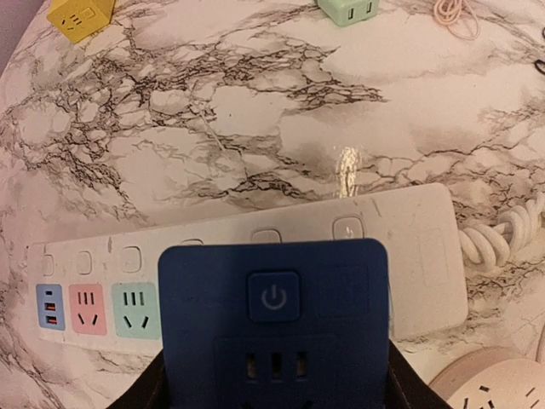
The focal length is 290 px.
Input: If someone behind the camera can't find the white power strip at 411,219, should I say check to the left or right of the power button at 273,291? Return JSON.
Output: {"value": "right"}
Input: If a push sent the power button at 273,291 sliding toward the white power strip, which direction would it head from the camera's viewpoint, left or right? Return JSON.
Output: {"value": "right"}
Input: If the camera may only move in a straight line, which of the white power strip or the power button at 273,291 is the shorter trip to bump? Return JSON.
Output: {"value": "the power button"}
